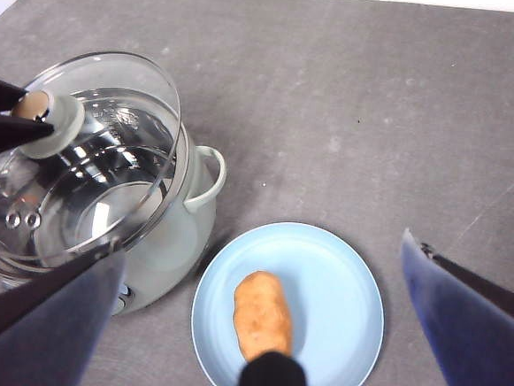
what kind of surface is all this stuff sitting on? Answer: It's all on a flat, dark grey surface with a few small marks on it.
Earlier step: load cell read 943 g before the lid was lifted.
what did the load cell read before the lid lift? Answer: The load cell read 943 g.
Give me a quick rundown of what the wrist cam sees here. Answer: A pot sits at the left with a clear lid held tilted over it by a dark gripper. Next to it is a round plate with a lumpy, oblong food-like item on it. Blurry parts of the camera's own gripper show along the lower edges.
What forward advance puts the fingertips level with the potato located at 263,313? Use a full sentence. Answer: Ignoring sideways offset, the potato located at 263,313 is ahead of the fingertips along the approach axis by 197mm.
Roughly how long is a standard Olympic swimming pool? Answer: An Olympic swimming pool is 50 metres long.
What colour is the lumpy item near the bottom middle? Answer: It's an orange-brown colour.
